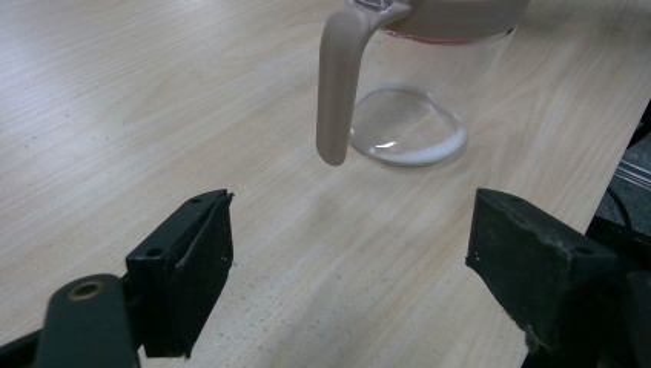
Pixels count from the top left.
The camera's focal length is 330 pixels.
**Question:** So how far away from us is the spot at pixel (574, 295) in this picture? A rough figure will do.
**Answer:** approximately 63 mm

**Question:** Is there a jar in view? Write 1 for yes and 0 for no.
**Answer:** 1

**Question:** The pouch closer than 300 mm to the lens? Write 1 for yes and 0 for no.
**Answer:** not in the image

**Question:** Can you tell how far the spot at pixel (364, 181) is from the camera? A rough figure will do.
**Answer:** approximately 186 mm

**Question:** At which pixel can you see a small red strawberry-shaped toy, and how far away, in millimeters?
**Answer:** no small red strawberry-shaped toy in view

